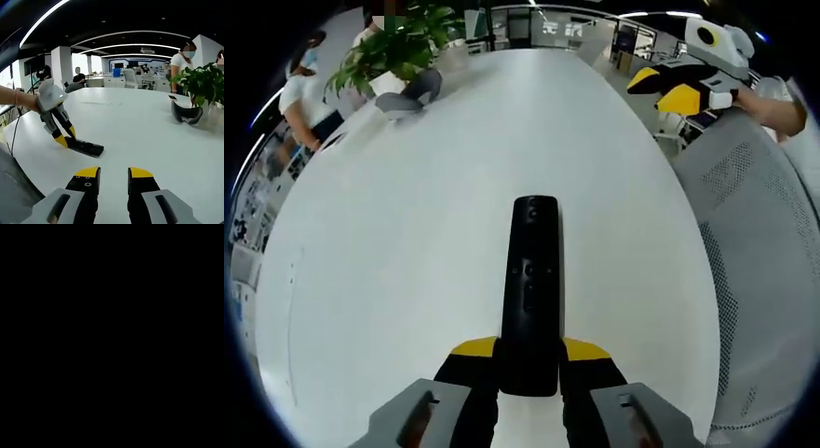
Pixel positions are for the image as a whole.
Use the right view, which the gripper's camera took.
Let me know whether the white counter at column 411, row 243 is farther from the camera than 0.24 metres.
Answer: No
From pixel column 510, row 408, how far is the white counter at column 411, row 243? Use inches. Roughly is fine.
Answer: 6 inches
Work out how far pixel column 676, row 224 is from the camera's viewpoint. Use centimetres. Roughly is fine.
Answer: 17 centimetres
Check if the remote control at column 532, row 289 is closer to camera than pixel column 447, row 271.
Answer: Yes
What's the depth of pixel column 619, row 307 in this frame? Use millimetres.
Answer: 134 millimetres
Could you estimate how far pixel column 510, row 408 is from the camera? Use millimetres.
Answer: 100 millimetres
